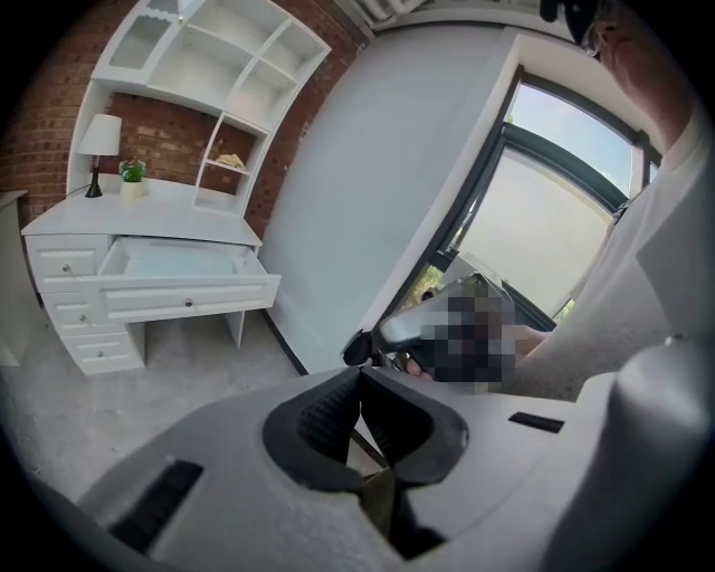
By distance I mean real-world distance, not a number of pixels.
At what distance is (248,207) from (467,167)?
1.401 metres

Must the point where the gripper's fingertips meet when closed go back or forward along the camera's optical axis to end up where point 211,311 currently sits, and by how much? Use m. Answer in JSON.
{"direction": "forward", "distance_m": 0.323}

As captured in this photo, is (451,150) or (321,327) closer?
(451,150)

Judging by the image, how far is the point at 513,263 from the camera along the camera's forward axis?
810 millimetres

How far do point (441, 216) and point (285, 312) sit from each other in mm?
1142

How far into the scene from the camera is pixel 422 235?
27.67 inches

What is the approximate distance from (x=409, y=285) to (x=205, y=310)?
2.965 ft

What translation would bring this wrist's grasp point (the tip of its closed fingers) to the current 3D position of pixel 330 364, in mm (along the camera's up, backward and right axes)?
(-430, -833, -175)

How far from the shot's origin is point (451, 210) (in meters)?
0.719

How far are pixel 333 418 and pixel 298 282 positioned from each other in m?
1.057

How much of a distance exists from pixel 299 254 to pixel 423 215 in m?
0.770

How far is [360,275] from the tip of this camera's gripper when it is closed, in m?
0.706

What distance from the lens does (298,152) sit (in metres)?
1.046

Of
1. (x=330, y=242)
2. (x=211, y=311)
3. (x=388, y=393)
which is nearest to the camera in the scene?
(x=388, y=393)

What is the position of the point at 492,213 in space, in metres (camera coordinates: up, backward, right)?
(0.438, -0.843, 0.835)

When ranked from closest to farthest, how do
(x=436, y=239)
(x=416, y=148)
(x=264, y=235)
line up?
(x=416, y=148) < (x=436, y=239) < (x=264, y=235)

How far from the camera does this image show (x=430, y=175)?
59.1cm

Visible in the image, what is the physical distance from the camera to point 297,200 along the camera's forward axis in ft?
3.439

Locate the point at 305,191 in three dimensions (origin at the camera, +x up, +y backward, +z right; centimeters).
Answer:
(61.3, -100.5, -34.7)

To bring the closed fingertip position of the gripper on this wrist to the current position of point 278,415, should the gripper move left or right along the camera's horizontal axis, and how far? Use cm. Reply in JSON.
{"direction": "left", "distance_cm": 3.8}

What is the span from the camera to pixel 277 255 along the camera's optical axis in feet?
3.894

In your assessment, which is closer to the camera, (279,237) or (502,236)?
(502,236)

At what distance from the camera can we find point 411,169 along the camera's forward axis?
0.631 m

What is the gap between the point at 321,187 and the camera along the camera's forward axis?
0.927m

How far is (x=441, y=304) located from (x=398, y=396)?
8.9 cm

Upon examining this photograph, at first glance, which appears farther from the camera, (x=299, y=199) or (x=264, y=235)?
(x=264, y=235)

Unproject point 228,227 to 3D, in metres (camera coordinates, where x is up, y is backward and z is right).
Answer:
(0.267, -0.654, -0.607)
